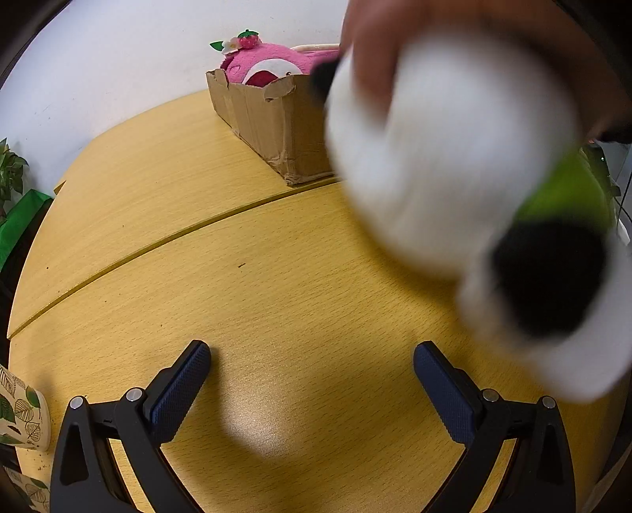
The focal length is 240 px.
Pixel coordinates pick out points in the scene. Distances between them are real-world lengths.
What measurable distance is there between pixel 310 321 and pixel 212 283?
0.060 metres

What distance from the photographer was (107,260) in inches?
5.47

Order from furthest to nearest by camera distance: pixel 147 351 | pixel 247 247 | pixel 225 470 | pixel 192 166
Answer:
pixel 192 166, pixel 247 247, pixel 147 351, pixel 225 470

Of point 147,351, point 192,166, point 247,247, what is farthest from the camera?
point 192,166

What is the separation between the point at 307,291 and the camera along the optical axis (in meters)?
0.127

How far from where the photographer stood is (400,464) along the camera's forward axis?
3.00 inches

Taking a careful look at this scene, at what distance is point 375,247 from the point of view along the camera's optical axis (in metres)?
0.147

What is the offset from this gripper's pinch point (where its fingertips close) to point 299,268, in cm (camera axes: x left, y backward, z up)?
(0.7, -0.5, 3.7)

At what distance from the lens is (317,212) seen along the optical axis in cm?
16.6

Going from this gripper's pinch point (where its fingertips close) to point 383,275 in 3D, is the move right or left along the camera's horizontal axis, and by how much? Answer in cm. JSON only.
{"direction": "right", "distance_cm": 4.0}

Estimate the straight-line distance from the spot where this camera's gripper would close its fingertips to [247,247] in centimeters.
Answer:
6.6

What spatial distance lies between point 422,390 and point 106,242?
25.0 cm

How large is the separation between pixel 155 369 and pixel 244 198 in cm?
13.5

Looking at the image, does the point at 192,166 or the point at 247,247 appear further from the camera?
the point at 192,166

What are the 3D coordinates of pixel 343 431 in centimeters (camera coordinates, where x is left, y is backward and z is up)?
(-1.3, -8.8, -6.9)

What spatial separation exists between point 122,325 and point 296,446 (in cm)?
11.8

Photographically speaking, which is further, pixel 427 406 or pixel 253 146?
pixel 253 146

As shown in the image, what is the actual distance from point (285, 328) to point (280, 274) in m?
0.032

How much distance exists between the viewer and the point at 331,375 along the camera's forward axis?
10.3 centimetres

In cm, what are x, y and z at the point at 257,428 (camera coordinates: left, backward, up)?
(2.4, -8.8, -6.8)

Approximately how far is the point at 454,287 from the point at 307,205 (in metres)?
0.114

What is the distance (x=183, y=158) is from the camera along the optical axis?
227mm

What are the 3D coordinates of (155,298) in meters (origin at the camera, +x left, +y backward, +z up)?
(0.094, -0.123, -0.015)

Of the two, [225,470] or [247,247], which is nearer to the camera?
[225,470]

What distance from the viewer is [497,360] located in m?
0.101

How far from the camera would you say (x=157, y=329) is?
4.36 inches

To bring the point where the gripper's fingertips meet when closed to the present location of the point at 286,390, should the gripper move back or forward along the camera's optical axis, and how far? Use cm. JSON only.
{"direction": "back", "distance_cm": 3.2}
